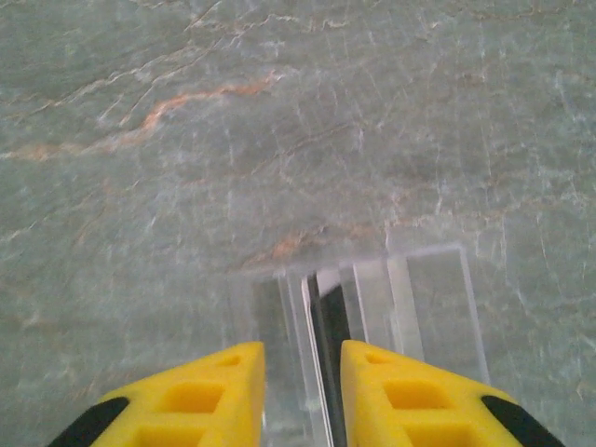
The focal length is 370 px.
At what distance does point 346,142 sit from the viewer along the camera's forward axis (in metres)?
0.22

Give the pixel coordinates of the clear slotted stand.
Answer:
(434, 299)

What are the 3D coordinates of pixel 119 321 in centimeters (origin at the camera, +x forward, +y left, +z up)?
(21.6, 10.9, -6.1)

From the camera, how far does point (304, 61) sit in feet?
0.73

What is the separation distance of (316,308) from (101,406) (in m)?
0.16

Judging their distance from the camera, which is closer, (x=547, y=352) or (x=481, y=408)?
(x=481, y=408)

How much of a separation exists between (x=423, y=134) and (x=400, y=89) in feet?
0.10

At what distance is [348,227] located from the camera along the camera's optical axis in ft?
0.72

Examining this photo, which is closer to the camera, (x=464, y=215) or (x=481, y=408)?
(x=481, y=408)

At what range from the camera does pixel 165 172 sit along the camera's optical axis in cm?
22.0

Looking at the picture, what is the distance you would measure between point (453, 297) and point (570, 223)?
0.275ft

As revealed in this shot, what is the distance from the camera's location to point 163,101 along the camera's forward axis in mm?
222

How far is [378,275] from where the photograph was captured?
0.22 metres

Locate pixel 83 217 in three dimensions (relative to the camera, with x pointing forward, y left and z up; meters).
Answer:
(0.220, 0.133, 0.002)

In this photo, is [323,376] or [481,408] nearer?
[481,408]

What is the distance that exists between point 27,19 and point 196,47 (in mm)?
108

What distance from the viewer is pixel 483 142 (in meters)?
0.22

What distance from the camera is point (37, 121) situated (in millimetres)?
222
